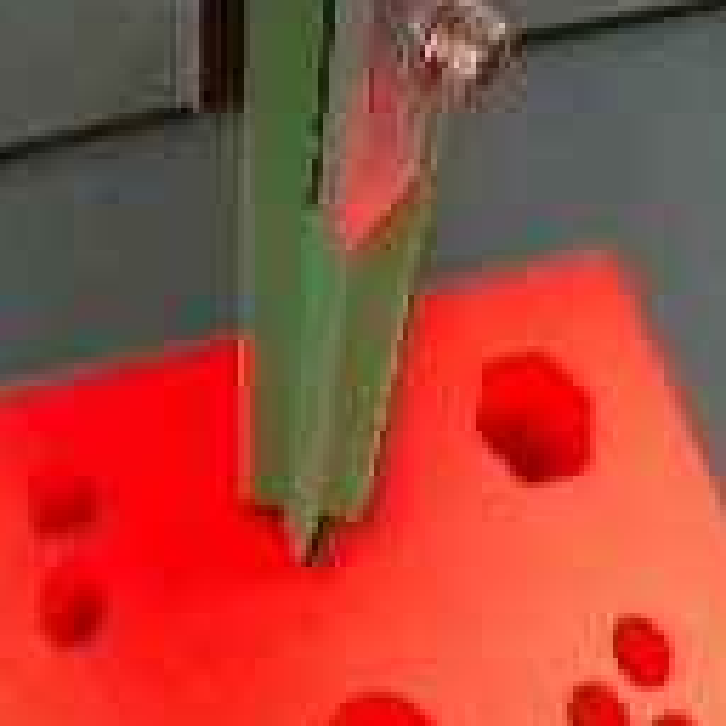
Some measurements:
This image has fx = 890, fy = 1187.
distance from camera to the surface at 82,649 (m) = 0.23
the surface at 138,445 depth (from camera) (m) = 0.25
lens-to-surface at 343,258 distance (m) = 0.16
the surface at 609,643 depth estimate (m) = 0.25
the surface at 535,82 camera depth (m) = 0.41
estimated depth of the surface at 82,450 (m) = 0.25
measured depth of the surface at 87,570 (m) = 0.24
